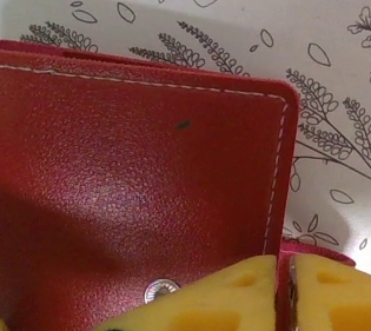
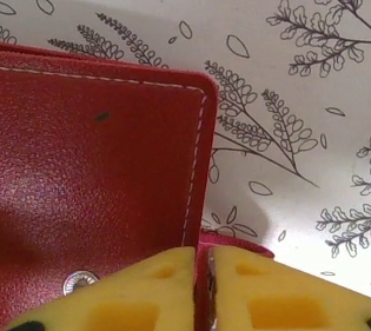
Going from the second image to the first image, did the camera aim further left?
yes
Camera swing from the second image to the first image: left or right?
left
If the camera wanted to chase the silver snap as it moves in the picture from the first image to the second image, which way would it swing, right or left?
left
